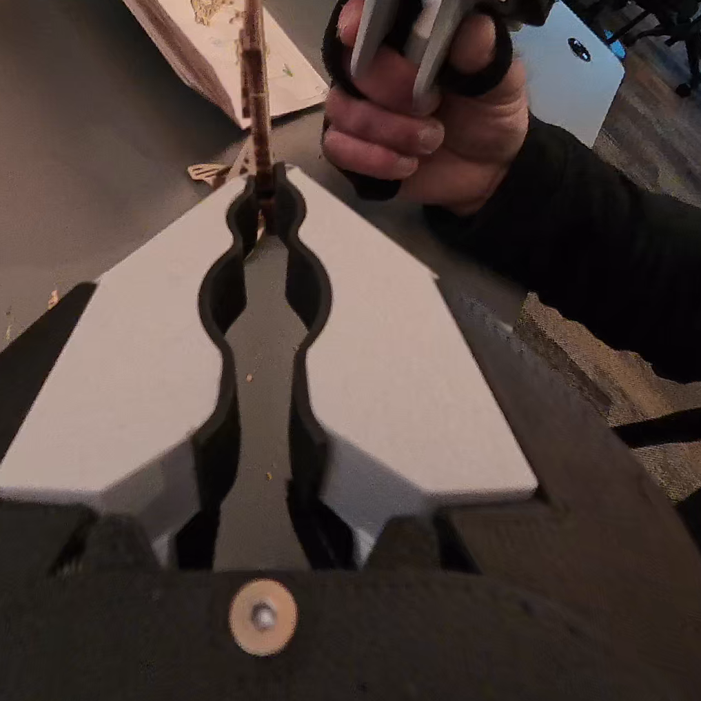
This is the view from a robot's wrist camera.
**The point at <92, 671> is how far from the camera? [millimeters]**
50 millimeters

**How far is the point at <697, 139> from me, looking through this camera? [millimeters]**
2844 millimeters

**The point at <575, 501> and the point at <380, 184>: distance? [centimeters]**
24.2 centimeters

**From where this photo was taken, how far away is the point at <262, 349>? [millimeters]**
268 millimeters

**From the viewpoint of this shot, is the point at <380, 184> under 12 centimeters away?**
No

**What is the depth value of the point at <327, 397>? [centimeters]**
7.7 centimeters

